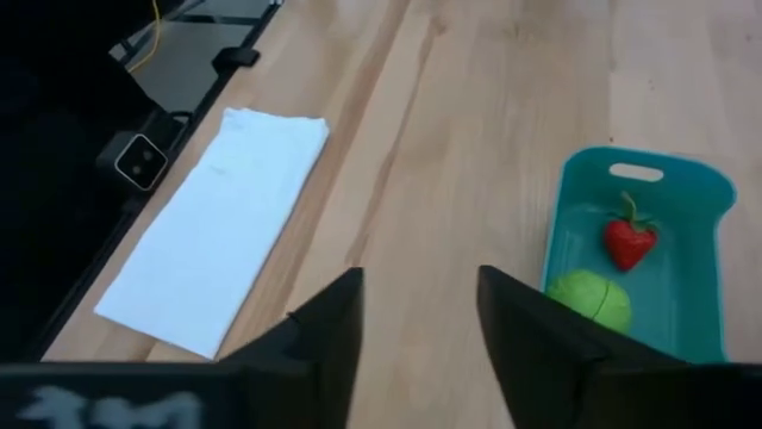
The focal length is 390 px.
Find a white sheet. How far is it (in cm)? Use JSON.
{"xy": [179, 290], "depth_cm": 32.0}
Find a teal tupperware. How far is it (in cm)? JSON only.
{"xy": [673, 285], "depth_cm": 26.4}
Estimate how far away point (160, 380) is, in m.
0.04
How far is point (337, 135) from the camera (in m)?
0.39
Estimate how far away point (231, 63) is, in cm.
48.1
